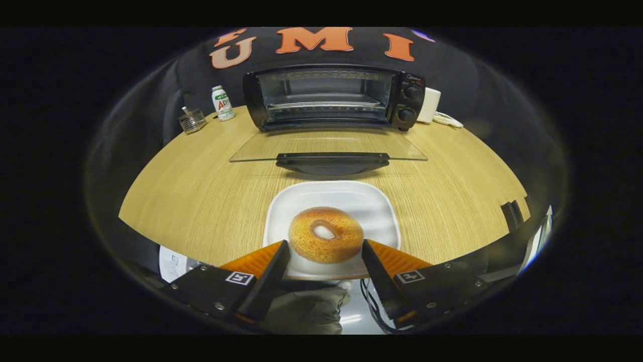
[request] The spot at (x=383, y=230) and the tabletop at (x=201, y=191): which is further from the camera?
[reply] The tabletop at (x=201, y=191) lies farther out.
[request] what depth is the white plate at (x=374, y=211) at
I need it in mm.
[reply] Around 203 mm.
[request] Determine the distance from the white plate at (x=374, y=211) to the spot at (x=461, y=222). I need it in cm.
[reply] Best guess: 15.1 cm.
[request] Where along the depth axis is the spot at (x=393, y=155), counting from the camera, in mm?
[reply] Around 287 mm.
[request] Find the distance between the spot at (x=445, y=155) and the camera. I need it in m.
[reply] Depth: 0.298 m.
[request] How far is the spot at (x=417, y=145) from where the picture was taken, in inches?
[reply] The spot at (x=417, y=145) sits about 12.6 in away.
